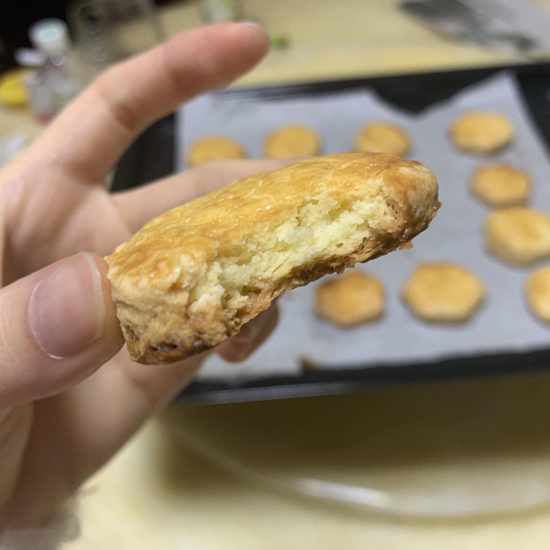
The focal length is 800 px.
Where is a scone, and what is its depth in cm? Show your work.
Location: (260, 246)
Edge pixels: (117, 312), (431, 172)
Apparent span = √((431 − 117)² + (312 − 172)²) = 344 px
Actual span ≈ 4.6 cm
Depth = focal length × actual span ÷ apparent span = 800 × 4.6 ÷ 344 = 10.7 cm
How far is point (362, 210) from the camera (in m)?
0.11
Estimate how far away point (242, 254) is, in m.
0.11
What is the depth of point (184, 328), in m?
0.10
